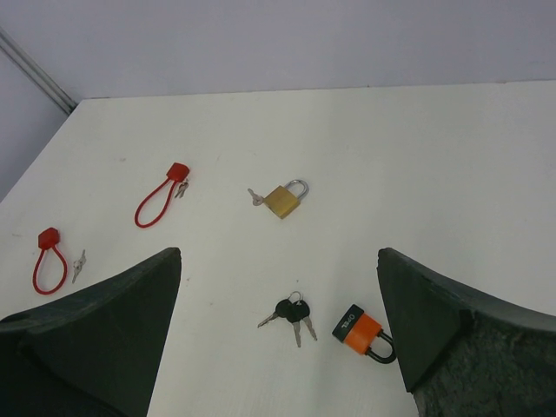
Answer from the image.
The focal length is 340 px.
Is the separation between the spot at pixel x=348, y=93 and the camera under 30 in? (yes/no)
Yes.
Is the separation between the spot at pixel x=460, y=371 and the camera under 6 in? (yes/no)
Yes.
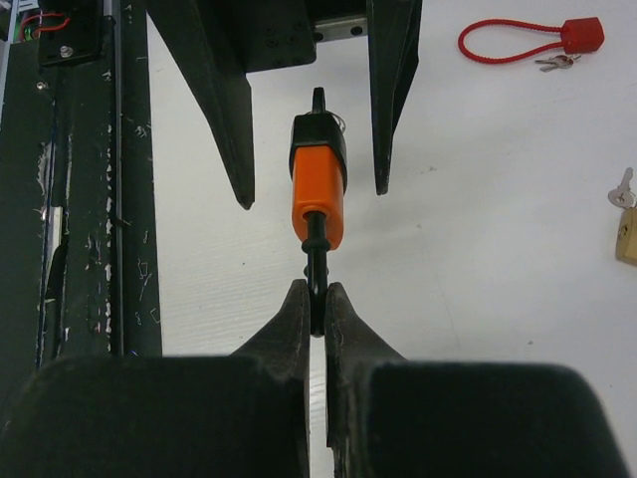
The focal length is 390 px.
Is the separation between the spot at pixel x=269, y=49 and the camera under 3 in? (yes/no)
No.
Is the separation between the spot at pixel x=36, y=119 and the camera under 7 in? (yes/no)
No.
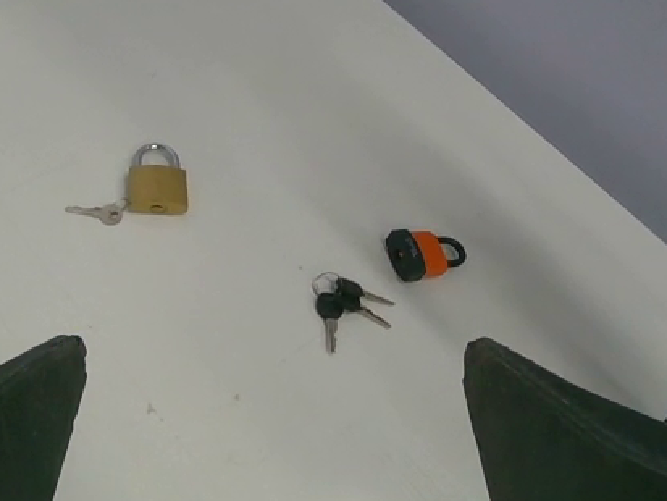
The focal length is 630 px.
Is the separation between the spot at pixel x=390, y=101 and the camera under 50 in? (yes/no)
Yes.
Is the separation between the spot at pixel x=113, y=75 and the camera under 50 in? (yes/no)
Yes.
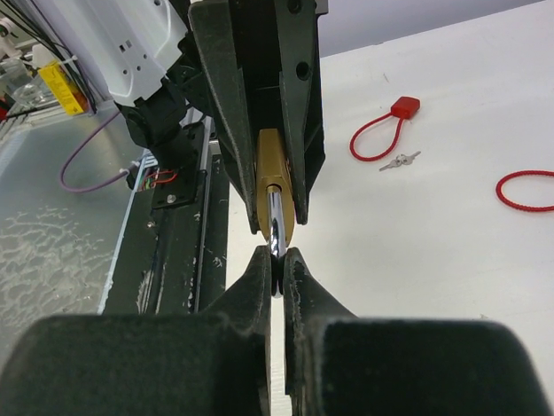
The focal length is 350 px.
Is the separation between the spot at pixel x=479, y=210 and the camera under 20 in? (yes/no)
Yes.
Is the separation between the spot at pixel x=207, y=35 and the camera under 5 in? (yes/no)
No.
